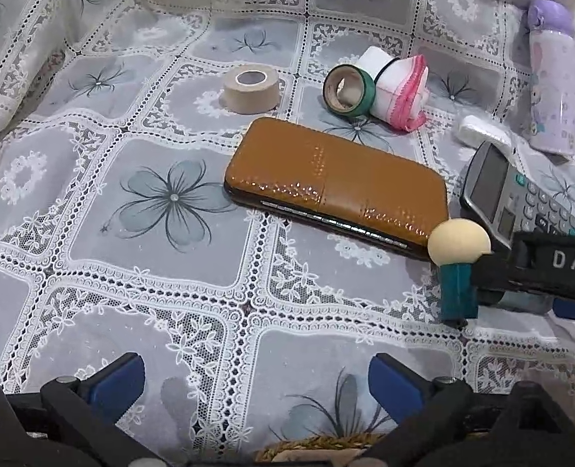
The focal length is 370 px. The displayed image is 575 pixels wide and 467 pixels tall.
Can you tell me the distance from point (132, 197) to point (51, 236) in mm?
59

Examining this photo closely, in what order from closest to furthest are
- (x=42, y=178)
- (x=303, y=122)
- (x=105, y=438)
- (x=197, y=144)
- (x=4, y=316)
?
1. (x=105, y=438)
2. (x=4, y=316)
3. (x=42, y=178)
4. (x=197, y=144)
5. (x=303, y=122)

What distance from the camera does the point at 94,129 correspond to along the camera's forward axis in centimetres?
26.2

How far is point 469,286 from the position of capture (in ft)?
0.624

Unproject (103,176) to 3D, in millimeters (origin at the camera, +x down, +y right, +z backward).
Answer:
(-42, -126, -235)

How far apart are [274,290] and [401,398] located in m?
0.105

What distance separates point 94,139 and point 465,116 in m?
0.339

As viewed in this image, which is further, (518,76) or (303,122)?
(518,76)

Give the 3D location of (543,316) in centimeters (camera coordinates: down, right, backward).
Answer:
(5.3, 18.1, -21.3)

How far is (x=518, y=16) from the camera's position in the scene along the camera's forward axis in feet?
1.109

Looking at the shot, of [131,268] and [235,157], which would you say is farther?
[235,157]

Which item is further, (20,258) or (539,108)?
(539,108)

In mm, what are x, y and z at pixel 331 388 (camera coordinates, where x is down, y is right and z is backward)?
(74, 22, -169)

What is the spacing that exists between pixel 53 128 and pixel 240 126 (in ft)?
0.513

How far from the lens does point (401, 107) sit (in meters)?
0.311

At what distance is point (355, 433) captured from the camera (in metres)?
0.158

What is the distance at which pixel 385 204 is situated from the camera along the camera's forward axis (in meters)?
0.235

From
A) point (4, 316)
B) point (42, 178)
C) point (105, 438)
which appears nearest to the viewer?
point (105, 438)

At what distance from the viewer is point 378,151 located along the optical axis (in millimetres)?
268

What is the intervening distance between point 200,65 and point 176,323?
0.925 feet

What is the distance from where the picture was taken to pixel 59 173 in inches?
9.05

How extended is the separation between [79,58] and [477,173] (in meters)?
0.412

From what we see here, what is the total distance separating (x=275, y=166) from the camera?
9.52 inches
